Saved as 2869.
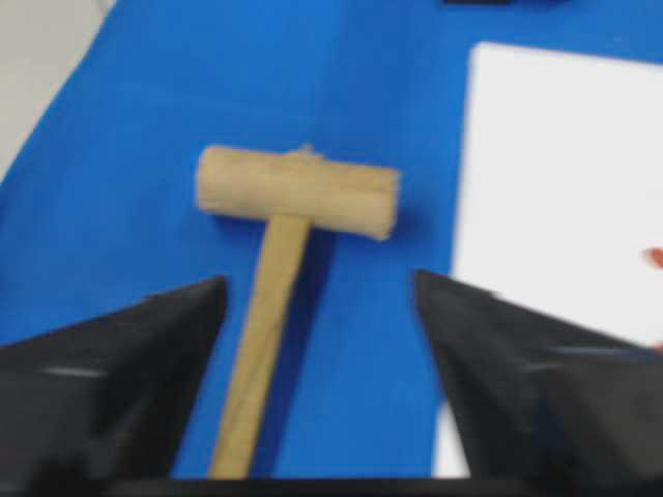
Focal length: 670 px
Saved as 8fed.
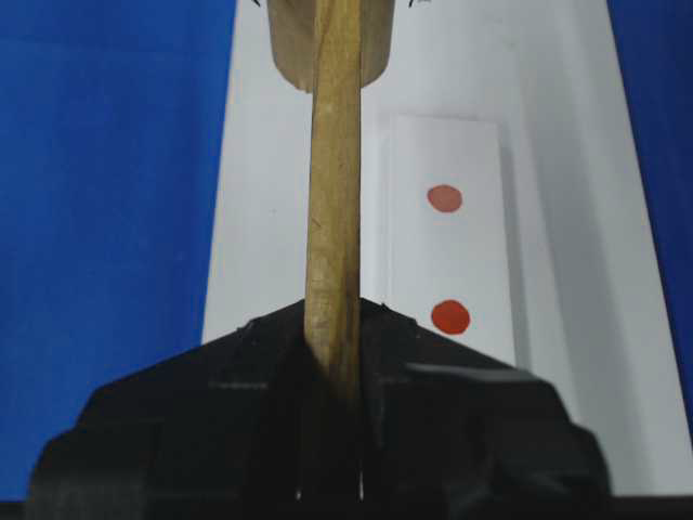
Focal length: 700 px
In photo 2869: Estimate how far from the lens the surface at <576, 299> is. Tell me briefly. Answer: Depth: 14.7 in.
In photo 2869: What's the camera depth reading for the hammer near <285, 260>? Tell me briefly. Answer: That's 14.5 in.
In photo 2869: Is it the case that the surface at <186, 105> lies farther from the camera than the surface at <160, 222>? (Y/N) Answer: Y
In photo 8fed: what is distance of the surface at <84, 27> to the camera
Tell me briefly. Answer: I'd estimate 15.7 in.
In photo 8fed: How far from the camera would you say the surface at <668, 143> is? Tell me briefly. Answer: 15.0 in, roughly.
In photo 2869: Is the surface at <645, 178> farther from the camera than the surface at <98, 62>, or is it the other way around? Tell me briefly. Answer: That's the surface at <98, 62>.
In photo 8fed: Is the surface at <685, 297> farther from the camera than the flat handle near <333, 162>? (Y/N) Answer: Y
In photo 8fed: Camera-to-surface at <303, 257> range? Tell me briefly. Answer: Maybe 13.4 in.
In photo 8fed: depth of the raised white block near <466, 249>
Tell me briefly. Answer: 13.0 in from the camera.
